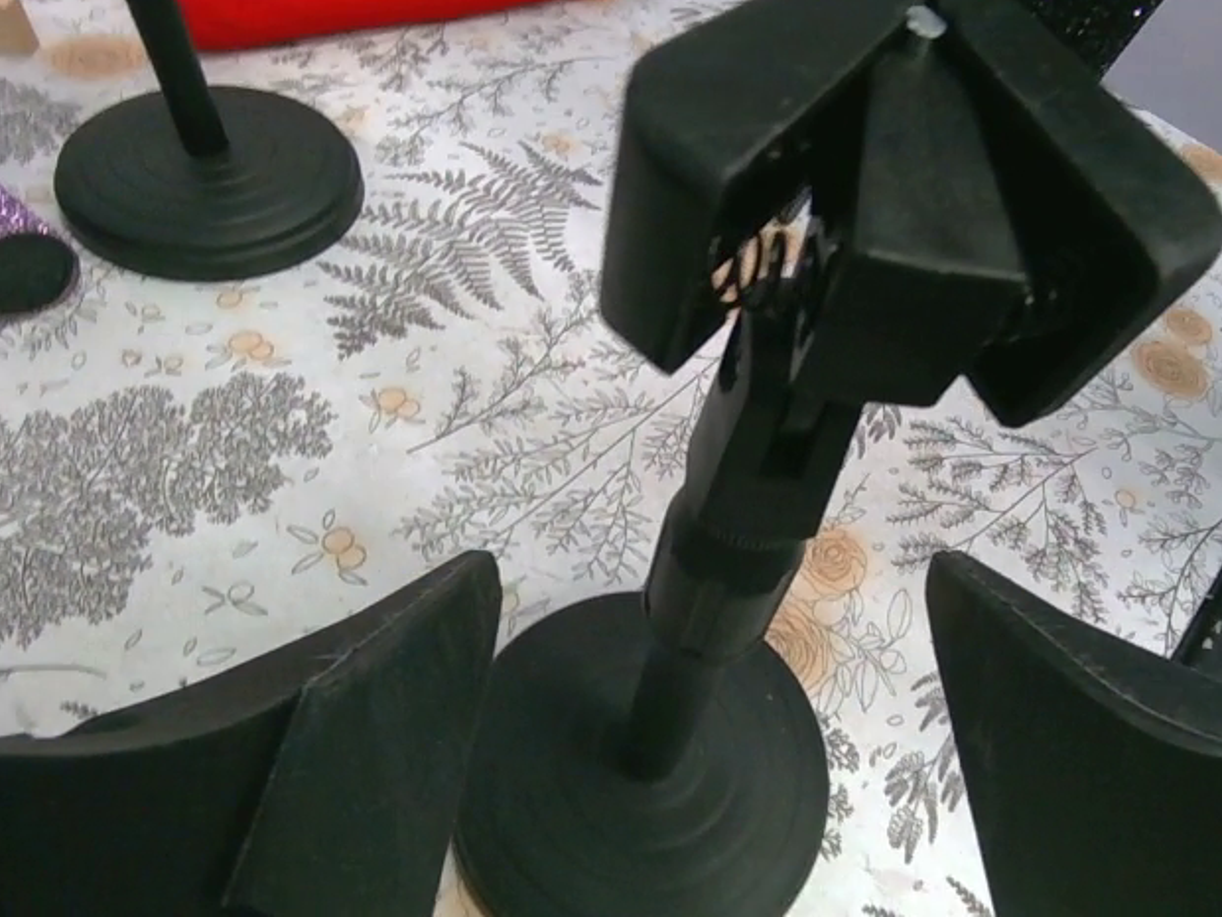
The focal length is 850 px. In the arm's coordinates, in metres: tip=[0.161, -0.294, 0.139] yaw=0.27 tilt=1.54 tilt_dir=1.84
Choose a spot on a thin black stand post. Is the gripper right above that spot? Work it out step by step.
Thin black stand post: pixel (205, 182)
Spot straight below the gripper: (717, 559)
Error right in the image: about -0.187 m
Error up in the image: about 0.209 m
Image right, in the arm's axes = (cos(yaw), sin(yaw)) = (cos(0.27), sin(0.27)) = (0.964, 0.267)
Image up, in the arm's axes = (-sin(yaw), cos(yaw)) = (-0.267, 0.964)
Move = error right * image right + error up * image up = -0.187 * (0.964, 0.267) + 0.209 * (-0.267, 0.964) = (-0.236, 0.152) m
New position = tip + move = (0.161, -0.294) + (-0.236, 0.152) = (-0.075, -0.142) m
Distance to move = sqrt((-0.236)^2 + 0.152^2) = 0.281 m
Lined up (within 0.02 m)? 0.281 >= 0.02, so no
